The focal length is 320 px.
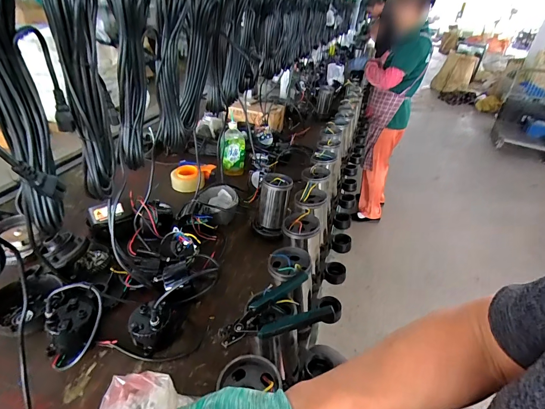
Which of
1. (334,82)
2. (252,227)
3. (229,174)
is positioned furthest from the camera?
(334,82)

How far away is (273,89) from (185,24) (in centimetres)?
158.2

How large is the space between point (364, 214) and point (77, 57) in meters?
2.143

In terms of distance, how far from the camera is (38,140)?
452 millimetres

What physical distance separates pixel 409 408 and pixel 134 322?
0.531 meters

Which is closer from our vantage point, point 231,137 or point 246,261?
point 246,261

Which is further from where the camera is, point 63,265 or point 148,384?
point 63,265

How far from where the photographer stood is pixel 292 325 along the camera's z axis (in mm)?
502

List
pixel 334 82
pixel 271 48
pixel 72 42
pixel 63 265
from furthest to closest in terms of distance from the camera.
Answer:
1. pixel 334 82
2. pixel 271 48
3. pixel 63 265
4. pixel 72 42

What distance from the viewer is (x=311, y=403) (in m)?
0.316

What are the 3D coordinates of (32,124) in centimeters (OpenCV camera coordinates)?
(-32.9, -11.0, 43.8)

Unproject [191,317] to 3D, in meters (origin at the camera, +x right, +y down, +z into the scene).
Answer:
(-0.187, 0.260, 0.737)

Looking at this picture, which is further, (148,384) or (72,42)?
(148,384)

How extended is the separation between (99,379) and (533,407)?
676 mm

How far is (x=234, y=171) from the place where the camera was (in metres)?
1.265

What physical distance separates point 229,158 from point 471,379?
1037 mm

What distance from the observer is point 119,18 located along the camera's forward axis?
537 millimetres

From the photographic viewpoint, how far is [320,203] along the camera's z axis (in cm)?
83.0

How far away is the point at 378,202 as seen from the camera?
7.752 ft

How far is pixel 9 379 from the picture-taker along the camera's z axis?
600 mm

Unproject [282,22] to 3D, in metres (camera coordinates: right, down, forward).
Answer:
(0.035, -0.660, 1.156)

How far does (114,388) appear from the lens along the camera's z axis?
53.8 cm

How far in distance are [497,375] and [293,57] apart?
1.400 metres
